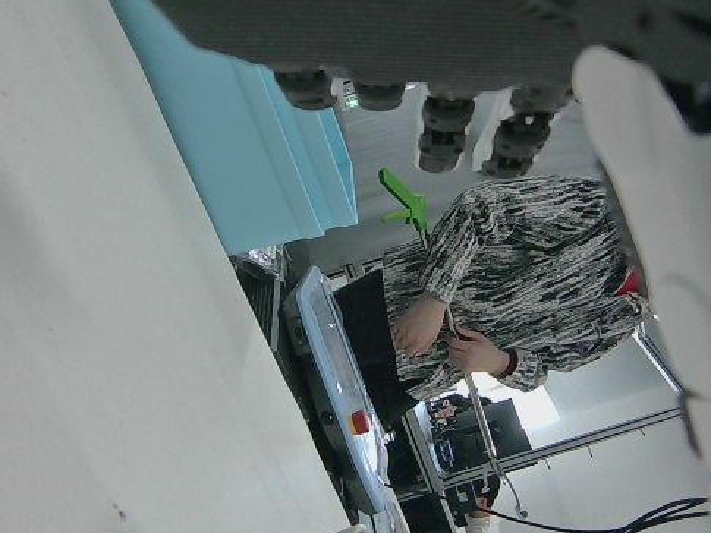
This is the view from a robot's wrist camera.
Prompt: Range to the person seen at (522, 284)? Measure in cm. Tell me briefly.
Response: Estimated at 156.6 centimetres.

Prompt: need distance the person seen at (522, 284) to the spot at (24, 43)
Measure in cm. Tell me briefly.
Response: Somewhere around 133.6 centimetres.

Prompt: Tell me if the spot at (66, 3) is farther away than the spot at (24, 43). Yes or no?
Response: Yes

Prompt: What is the distance between the camera and the spot at (85, 72)? Measure in cm. Tell me briefly.
Response: Approximately 43.0 centimetres.

Prompt: is the spot at (220, 519) nearer to camera compared to the spot at (642, 82)
Yes or no?
Response: No

Prompt: Camera-to-spot at (266, 110) range? Measure in cm. Tell me briefly.
Response: Somewhere near 54.5 centimetres.

Prompt: Tell me the distance from the camera to the spot at (179, 359). Measure in cm. Tell me briefly.
Response: Its depth is about 43.8 centimetres.

